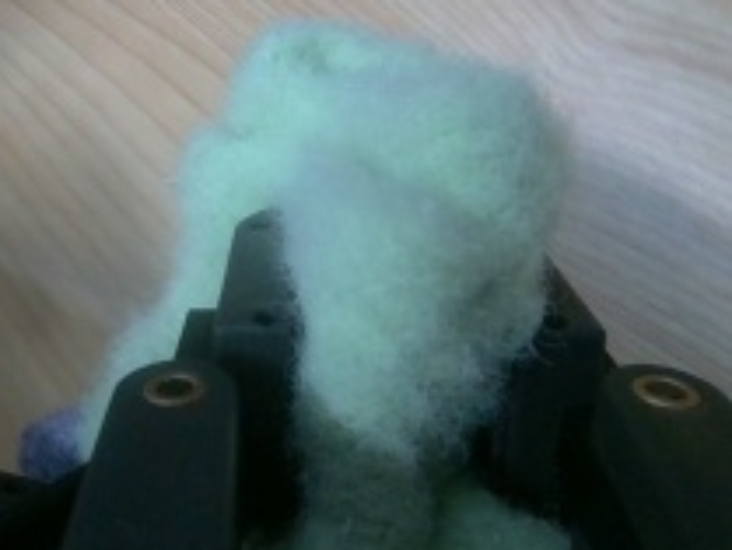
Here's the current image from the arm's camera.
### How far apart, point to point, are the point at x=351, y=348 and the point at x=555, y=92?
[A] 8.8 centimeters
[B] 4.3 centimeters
A

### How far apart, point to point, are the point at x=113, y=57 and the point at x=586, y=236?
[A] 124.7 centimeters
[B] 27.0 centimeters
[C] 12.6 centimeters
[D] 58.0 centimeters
C

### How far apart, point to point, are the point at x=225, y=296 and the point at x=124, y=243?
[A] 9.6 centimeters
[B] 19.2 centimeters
A

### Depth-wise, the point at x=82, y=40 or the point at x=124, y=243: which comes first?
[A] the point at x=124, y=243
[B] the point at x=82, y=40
A

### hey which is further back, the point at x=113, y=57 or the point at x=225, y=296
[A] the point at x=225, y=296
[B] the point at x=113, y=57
B

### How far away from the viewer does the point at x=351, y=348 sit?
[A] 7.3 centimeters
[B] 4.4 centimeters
A

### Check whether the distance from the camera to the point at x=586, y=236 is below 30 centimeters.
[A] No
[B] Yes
B

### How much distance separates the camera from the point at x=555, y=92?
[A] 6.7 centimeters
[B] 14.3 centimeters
B

